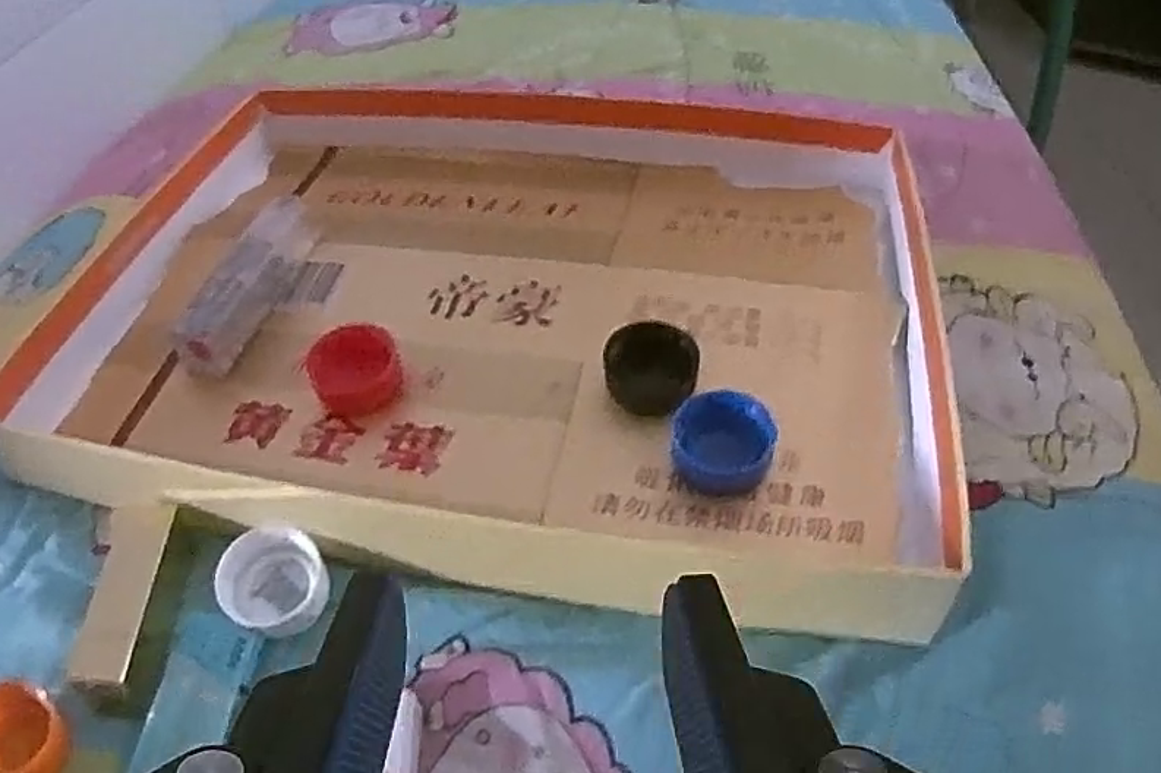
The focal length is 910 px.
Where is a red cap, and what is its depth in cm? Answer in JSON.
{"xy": [356, 362], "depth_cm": 29.7}
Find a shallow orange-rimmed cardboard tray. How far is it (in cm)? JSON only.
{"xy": [502, 230], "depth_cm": 36.1}
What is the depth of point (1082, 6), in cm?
167.4
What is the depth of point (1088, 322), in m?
0.308
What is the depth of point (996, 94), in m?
0.462
